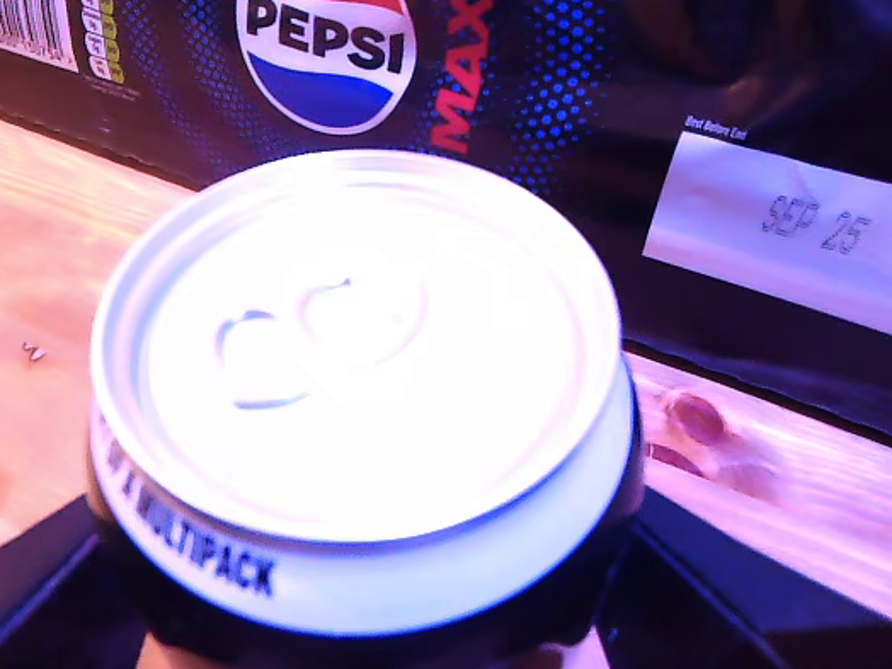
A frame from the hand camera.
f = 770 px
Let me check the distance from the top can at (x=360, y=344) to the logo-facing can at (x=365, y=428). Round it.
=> approximately 1 cm
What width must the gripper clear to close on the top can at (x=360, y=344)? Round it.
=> approximately 5 cm
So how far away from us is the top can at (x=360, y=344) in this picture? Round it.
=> approximately 8 cm
